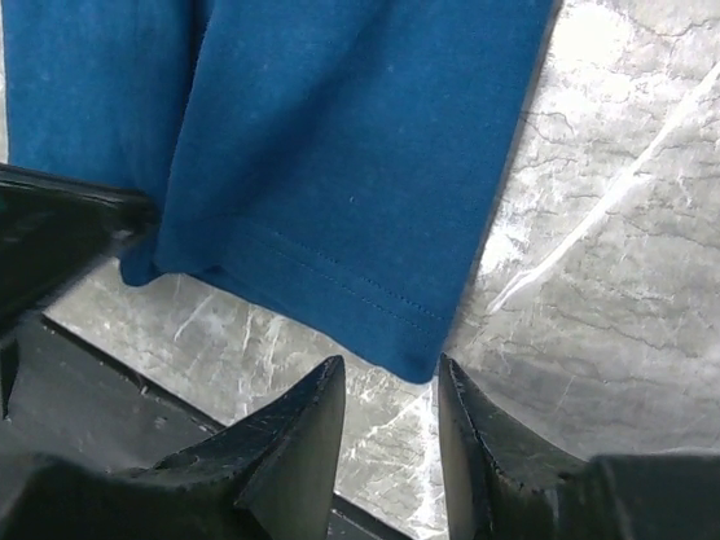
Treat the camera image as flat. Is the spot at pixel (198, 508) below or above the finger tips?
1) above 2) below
2
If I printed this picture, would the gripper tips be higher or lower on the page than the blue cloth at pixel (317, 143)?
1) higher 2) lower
2
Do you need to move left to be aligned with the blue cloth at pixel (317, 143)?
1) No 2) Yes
2
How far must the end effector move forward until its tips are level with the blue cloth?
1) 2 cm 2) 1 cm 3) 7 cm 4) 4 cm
3
